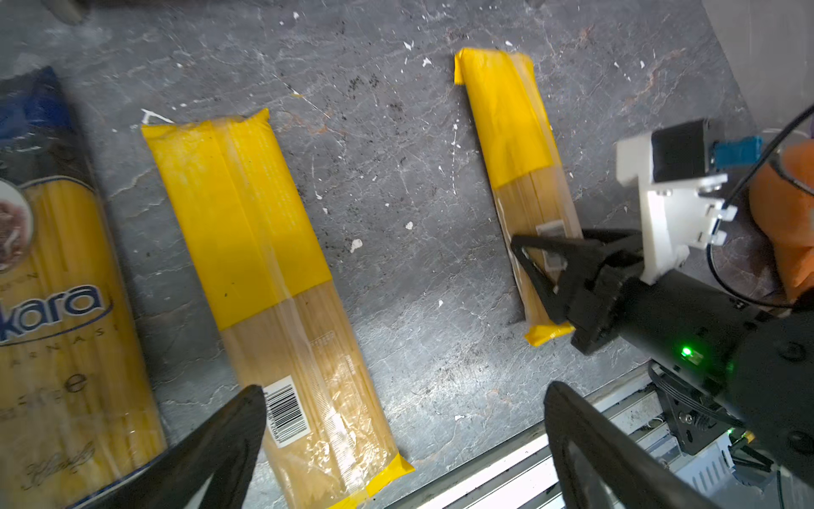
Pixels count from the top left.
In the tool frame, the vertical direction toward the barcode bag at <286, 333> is down.
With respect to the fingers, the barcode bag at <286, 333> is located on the left.
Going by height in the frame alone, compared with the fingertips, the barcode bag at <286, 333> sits higher.
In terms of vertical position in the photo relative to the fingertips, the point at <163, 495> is further down.
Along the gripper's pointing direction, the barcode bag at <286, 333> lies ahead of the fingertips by 9.3 centimeters.
